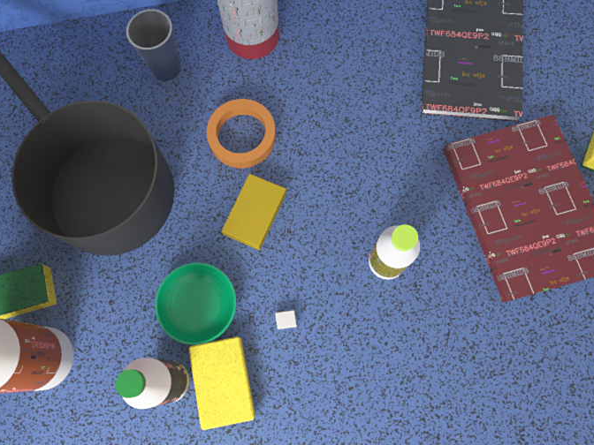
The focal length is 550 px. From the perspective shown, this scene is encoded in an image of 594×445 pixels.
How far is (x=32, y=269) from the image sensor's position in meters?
0.77

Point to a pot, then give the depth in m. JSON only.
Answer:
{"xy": [86, 169], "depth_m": 0.842}

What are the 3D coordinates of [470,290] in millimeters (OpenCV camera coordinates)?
(243, 95, 791)

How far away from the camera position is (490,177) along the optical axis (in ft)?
2.66

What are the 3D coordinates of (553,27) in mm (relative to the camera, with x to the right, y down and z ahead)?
(406, -309, 900)

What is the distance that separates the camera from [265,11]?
79.4 centimetres

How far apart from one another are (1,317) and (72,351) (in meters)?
0.12

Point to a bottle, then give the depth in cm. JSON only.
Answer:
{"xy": [152, 382], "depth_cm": 61.5}

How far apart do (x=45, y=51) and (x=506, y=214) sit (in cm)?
77.6

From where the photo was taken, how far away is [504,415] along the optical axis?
2.452ft

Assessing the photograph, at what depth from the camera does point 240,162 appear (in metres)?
0.82

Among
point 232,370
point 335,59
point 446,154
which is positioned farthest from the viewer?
point 335,59

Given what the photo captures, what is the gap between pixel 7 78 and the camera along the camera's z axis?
747mm

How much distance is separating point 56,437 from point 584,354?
0.73m

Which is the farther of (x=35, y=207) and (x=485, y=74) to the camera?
(x=485, y=74)

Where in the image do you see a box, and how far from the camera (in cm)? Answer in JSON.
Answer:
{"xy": [254, 212], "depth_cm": 80.0}

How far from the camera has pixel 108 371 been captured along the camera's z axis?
2.512 ft

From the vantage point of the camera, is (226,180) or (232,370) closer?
(232,370)

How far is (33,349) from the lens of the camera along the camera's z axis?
2.148 feet

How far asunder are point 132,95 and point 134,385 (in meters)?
0.49

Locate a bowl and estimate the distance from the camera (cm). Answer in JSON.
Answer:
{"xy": [195, 303], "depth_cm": 78.6}
